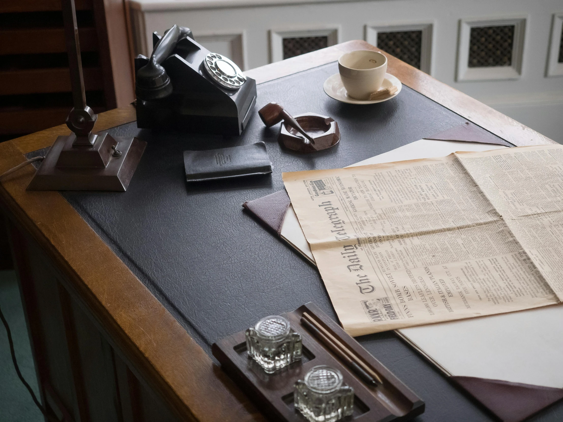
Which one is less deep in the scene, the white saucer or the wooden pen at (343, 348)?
the wooden pen
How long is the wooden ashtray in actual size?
0.11 metres
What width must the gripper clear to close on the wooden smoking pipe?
0.04 metres
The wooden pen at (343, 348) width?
0.01 metres
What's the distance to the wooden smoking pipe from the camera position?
1.67 metres
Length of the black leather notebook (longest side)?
0.15 metres
